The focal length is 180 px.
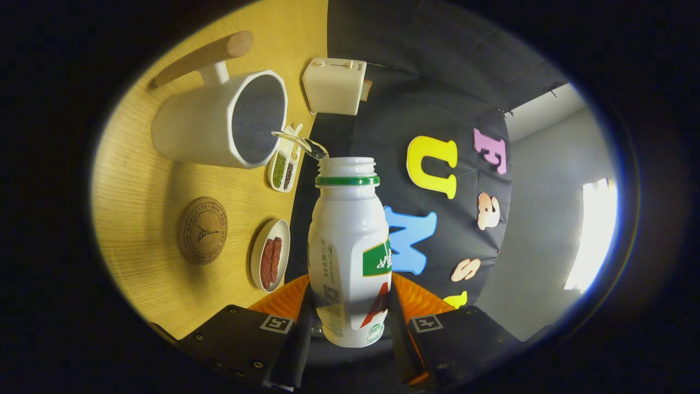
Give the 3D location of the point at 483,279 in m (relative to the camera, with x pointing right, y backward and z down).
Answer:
(0.836, -0.831, 0.563)

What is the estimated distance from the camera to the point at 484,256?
2.739ft

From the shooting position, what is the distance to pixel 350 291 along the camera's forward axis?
0.09 meters

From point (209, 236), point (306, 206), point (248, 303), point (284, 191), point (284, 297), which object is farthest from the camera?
point (306, 206)

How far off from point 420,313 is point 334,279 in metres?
0.06

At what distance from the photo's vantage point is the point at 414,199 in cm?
80.0

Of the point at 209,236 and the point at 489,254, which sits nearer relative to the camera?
the point at 209,236

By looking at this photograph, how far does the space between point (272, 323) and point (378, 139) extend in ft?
2.81

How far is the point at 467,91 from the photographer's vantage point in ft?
2.81

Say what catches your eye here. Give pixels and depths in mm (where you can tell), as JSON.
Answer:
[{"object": "cream box-shaped appliance", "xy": [334, 86], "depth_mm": 394}, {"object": "wooden table", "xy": [142, 207]}, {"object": "thin clear stream", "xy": [299, 143]}, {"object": "white cup", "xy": [219, 122], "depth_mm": 66}, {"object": "round cork coaster", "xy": [202, 230], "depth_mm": 161}, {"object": "white plastic bottle", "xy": [349, 246], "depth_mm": 90}]

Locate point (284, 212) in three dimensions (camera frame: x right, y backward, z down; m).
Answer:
(-0.228, -0.555, 0.031)

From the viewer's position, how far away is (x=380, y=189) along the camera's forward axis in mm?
784

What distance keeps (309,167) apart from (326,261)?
2.330 feet

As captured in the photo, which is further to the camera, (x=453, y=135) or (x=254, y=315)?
(x=453, y=135)

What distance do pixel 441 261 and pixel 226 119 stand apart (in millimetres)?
976

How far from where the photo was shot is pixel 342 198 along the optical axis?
3.74 inches

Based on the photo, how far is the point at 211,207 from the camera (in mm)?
183

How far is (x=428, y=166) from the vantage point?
81.9 cm
